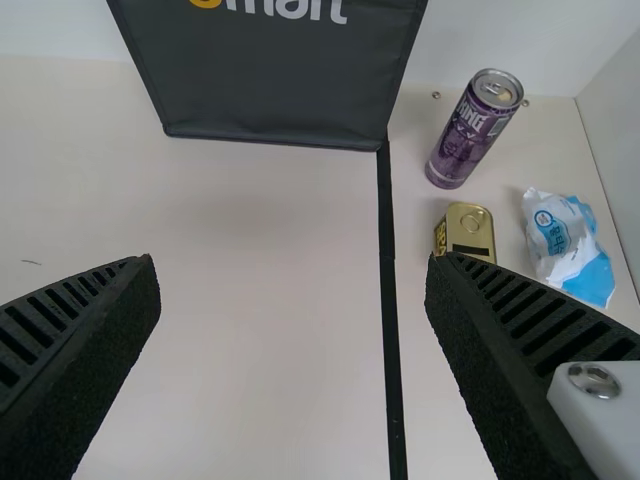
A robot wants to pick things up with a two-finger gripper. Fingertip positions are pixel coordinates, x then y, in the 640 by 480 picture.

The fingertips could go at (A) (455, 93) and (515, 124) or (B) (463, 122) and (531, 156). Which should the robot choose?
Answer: A

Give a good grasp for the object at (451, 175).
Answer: [[452, 92], [517, 126]]

